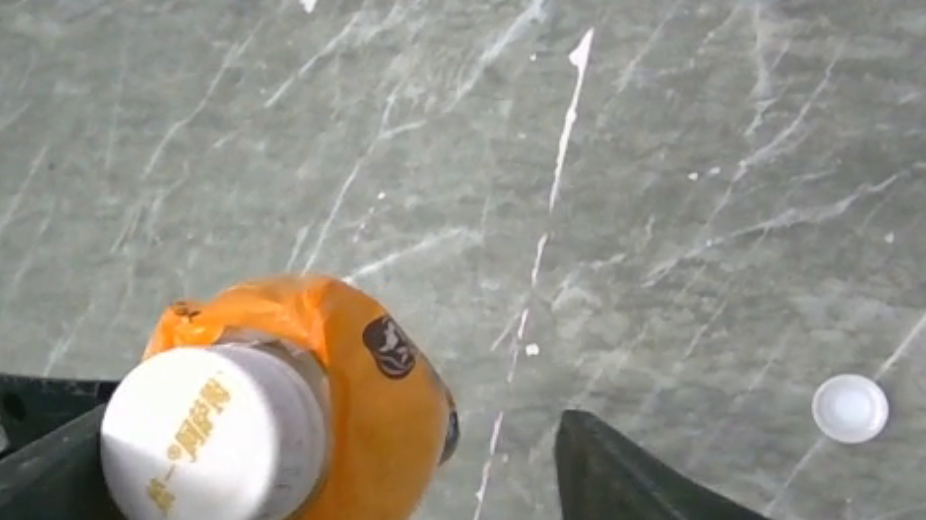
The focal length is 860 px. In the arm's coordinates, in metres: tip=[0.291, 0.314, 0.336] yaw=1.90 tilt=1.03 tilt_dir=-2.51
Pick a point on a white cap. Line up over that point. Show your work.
White cap: at (213, 424)
Going straight down, the gripper lands at: (344, 424)
Gap right in the image ~ -0.007 m
Gap up in the image ~ 0.000 m
Image right, in the arm's axes = (cos(yaw), sin(yaw)) = (cos(1.90), sin(1.90)) = (-0.323, 0.946)
Image up, in the arm's axes = (-sin(yaw), cos(yaw)) = (-0.946, -0.323)
Move = gap right * image right + gap up * image up = -0.007 * (-0.323, 0.946) + 0.000 * (-0.946, -0.323) = (0.002, -0.007) m
Goal = tip + move = (0.291, 0.314) + (0.002, -0.007) = (0.293, 0.307) m
Distance to move = sqrt(0.002**2 + (-0.007)**2) = 0.007 m
Lined up already (within 0.02 m)? 0.007 < 0.02, so yes
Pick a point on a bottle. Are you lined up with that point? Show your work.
Bottle: at (278, 420)
Going straight down, the gripper lands at: (344, 424)
Gap right in the image ~ 0.002 m
Gap up in the image ~ 0.002 m
Image right, in the arm's axes = (cos(yaw), sin(yaw)) = (cos(1.90), sin(1.90)) = (-0.323, 0.946)
Image up, in the arm's axes = (-sin(yaw), cos(yaw)) = (-0.946, -0.323)
Move = gap right * image right + gap up * image up = 0.002 * (-0.323, 0.946) + 0.002 * (-0.946, -0.323) = (-0.003, 0.001) m
Goal = tip + move = (0.291, 0.314) + (-0.003, 0.001) = (0.288, 0.315) m
Distance to move = sqrt((-0.003)**2 + 0.001**2) = 0.003 m
Lined up (within 0.02 m)? 0.003 < 0.02, so yes
